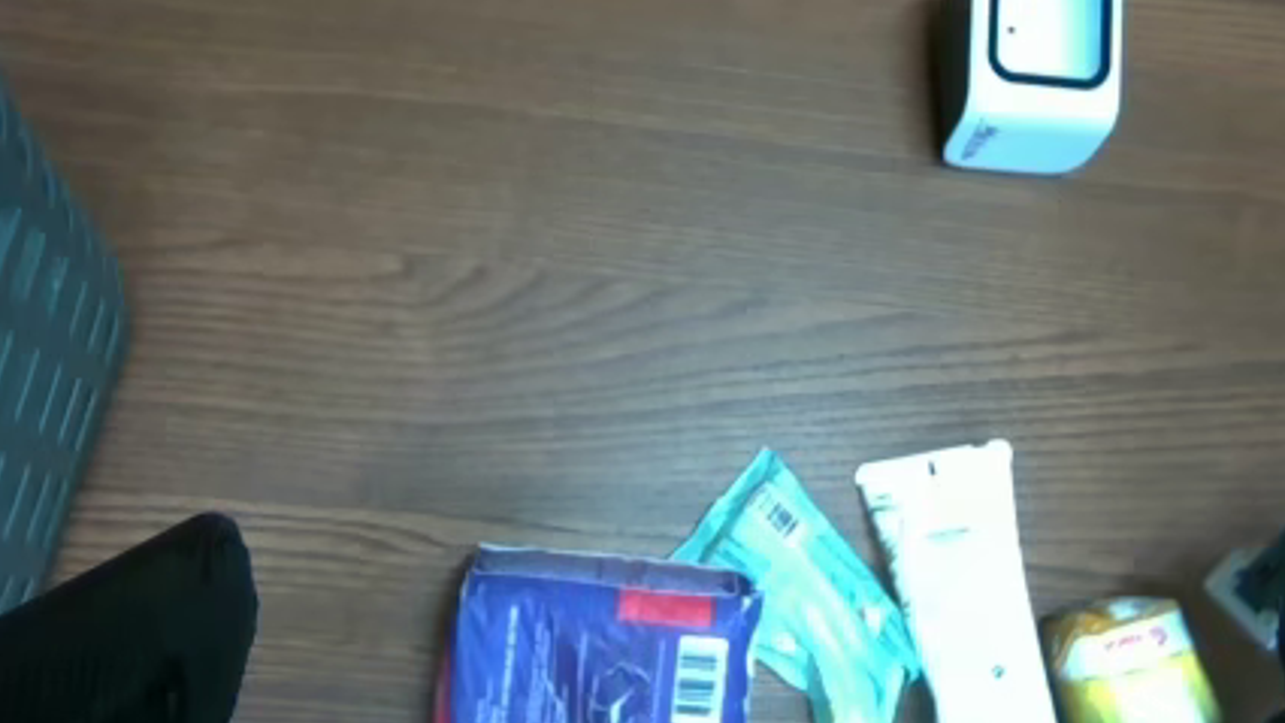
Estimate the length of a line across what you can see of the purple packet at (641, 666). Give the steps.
Actual size ≈ 11.6 cm
Endpoints: (448, 654), (747, 674)
Size in the image = √((747 − 448)² + (674 − 654)²) = 300 px
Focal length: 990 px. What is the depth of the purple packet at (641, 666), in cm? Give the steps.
Distance from the camera = focal length × actual size ÷ size in the image = 990 × 11.6 ÷ 300 = 38.3 cm
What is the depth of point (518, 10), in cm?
55.5
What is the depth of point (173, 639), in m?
0.08
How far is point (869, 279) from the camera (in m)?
0.54
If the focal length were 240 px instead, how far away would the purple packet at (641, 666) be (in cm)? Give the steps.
Distance from the camera = focal length × actual size ÷ size in the image = 240 × 11.6 ÷ 300 = 9.3 cm
